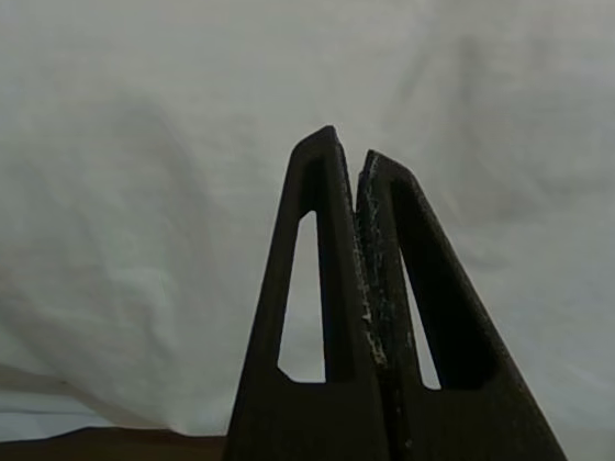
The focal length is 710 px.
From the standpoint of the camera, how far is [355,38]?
0.304 metres

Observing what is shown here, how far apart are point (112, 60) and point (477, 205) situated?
165mm

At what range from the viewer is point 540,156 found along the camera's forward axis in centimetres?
29.2

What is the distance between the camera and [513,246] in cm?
29.5

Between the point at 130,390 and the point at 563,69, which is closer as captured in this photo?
the point at 563,69

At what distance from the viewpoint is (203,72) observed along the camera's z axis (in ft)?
0.976

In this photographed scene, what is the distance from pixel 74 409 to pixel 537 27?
0.915 feet

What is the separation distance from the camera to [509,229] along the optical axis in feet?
0.968

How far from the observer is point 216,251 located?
1.003ft

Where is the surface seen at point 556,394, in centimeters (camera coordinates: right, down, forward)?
(10.1, 6.7, 29.3)

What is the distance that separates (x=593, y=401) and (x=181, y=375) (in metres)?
0.178

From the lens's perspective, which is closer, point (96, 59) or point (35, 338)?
point (96, 59)

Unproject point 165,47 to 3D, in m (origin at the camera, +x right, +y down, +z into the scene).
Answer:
(-0.061, -0.078, 0.298)

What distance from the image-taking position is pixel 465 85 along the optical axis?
0.980 feet

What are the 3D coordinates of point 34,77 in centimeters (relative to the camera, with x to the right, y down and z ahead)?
(-11.5, -6.5, 29.5)

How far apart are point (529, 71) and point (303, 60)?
0.095 meters

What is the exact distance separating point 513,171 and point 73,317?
0.203 meters

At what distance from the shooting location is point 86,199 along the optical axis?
300 mm

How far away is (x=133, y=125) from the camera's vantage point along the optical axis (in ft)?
0.969

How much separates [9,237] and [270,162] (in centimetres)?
11.8
